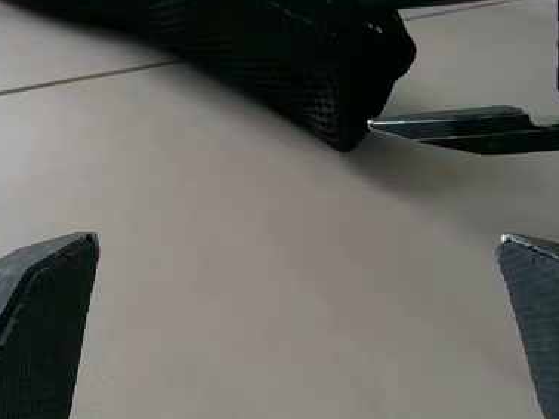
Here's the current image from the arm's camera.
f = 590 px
Distance of the point at (349, 86) from the lens? No need to be exact. Spell it out.

Twenty-three centimetres.

I'd like the distance from the camera to the point at (209, 394). No need to be exact. Spell it out.

Fourteen centimetres.

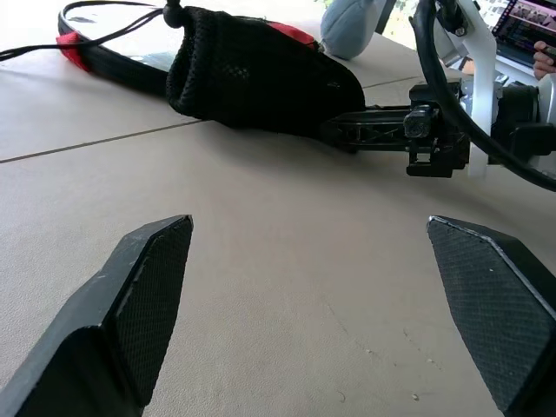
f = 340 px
Distance of the point at (400, 321) from the lens? No need to be exact. Spell it out.

Fifteen centimetres.

I'd like the distance from the camera to the point at (347, 121). No need to be exact. Spell it out.

Twenty-three centimetres.

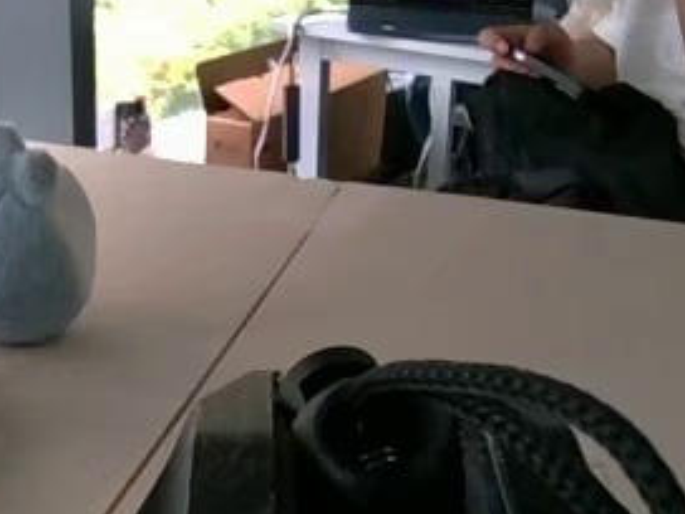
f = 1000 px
Distance of the point at (673, 86) from the lens? No need to be exact. Spell it out.

Ninety-seven centimetres.

I'd like the distance from the camera to the point at (673, 21). No need to be exact. Spell it out.

Ninety-nine centimetres.

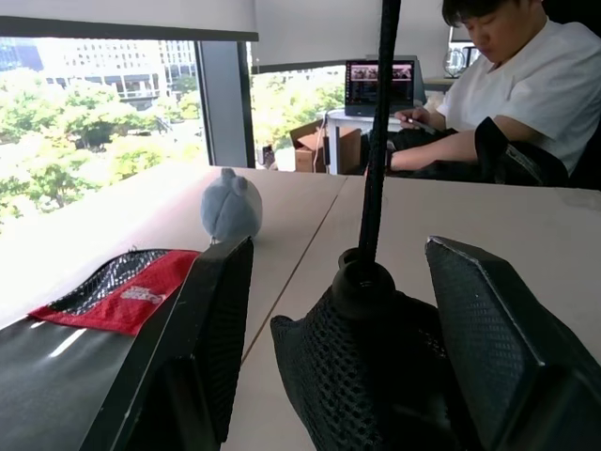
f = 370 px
Distance of the point at (331, 370) from the lens? No need to be exact. Spell it out.

Ten centimetres.

I'd like the distance from the camera to the point at (252, 190). No need to be exact. Spell it out.

Thirty-eight centimetres.

